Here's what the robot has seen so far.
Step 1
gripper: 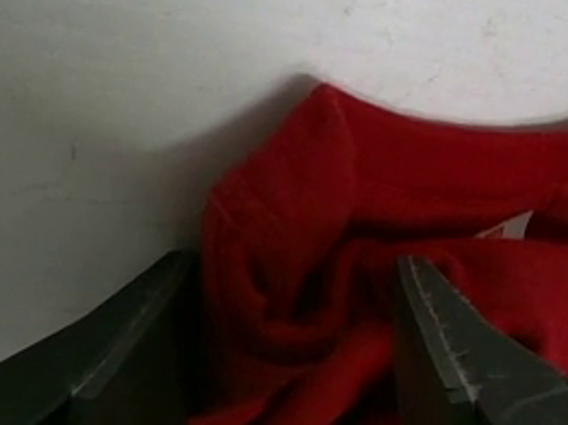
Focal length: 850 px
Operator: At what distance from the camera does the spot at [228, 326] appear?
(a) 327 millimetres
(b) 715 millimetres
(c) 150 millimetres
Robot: c
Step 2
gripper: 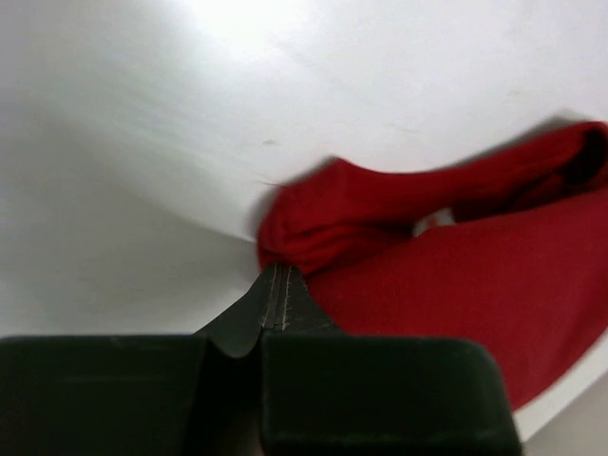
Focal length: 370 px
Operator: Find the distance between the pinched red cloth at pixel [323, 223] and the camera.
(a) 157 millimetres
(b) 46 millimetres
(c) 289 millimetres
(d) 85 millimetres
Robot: a
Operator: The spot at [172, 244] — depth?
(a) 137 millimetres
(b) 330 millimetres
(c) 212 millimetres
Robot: a
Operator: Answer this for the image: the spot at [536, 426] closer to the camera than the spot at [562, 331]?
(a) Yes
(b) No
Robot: b
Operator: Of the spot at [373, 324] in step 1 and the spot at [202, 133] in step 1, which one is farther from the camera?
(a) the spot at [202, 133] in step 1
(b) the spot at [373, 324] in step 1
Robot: b
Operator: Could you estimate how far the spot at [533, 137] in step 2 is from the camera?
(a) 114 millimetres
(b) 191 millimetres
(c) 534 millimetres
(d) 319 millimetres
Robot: b
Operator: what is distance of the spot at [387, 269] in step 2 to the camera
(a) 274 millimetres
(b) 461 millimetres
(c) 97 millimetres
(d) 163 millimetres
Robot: d
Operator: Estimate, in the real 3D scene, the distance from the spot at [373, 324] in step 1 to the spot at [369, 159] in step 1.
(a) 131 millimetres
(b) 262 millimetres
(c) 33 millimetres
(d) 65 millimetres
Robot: c
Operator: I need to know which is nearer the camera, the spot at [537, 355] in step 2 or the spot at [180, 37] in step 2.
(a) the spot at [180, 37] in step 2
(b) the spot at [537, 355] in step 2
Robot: a
